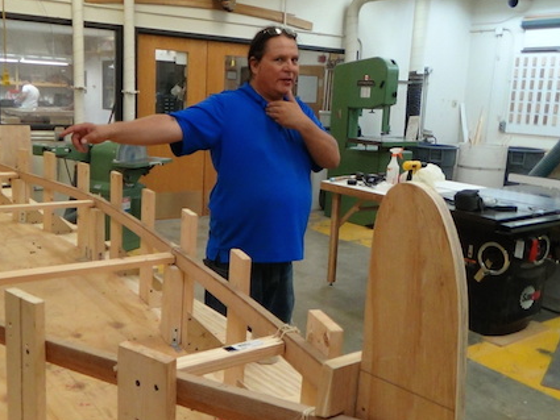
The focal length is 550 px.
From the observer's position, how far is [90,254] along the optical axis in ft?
8.36

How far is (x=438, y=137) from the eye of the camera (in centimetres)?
859

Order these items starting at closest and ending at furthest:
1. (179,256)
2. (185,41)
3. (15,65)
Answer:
(179,256) → (15,65) → (185,41)

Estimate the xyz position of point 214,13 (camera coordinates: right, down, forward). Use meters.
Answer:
(-0.75, -2.23, 6.24)

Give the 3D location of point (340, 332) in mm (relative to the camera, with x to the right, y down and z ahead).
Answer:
(110, 225, 1032)

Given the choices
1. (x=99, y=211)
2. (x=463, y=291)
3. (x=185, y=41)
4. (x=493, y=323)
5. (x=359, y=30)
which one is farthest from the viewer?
(x=359, y=30)

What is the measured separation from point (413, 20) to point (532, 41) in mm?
1686

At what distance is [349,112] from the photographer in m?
6.43

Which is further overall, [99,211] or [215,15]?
[215,15]

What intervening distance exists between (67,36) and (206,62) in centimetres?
160

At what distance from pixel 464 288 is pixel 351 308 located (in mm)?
3463

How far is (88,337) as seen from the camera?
5.78ft

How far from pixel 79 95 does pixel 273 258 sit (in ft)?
13.9

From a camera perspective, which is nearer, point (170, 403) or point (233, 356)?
point (170, 403)

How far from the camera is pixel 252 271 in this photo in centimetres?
191

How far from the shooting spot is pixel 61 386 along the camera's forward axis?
4.90ft

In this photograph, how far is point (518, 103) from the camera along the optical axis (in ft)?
26.9

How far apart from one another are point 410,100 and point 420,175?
371cm

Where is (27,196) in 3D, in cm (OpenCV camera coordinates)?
(-154, -8, 327)

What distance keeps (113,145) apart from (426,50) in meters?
5.37

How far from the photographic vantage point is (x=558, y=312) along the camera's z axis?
429cm

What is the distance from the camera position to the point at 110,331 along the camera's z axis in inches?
71.8

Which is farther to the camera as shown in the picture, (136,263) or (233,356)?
(136,263)
